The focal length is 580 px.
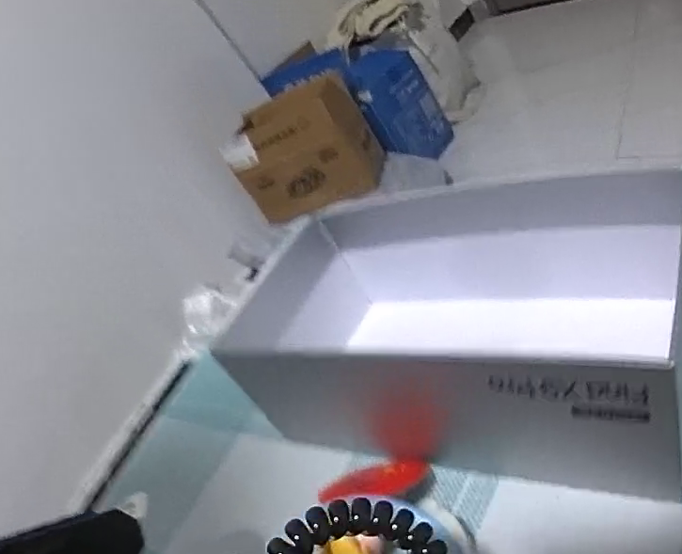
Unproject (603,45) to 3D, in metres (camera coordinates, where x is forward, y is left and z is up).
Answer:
(1.596, -0.817, 0.768)

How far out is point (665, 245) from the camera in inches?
7.96

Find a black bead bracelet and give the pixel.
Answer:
(367, 526)

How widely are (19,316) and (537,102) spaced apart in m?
1.33

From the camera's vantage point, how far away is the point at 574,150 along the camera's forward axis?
118.7 cm

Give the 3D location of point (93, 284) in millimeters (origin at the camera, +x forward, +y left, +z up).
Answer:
(1022, 458, 1)

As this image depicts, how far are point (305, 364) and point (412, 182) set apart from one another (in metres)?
1.05

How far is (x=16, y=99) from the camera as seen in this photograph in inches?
36.33

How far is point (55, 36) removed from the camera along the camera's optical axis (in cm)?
98.7

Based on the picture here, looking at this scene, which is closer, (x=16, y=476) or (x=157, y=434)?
(x=157, y=434)

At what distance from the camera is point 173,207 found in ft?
3.83

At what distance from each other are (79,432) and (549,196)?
0.99m

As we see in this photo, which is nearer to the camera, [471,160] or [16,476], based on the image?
[16,476]

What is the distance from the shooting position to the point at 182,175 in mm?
1189

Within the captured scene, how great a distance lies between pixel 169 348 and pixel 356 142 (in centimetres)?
56.2

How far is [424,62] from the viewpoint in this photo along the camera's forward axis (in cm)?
143.8

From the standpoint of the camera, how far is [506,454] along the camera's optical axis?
0.595ft

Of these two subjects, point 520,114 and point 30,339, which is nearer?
point 30,339
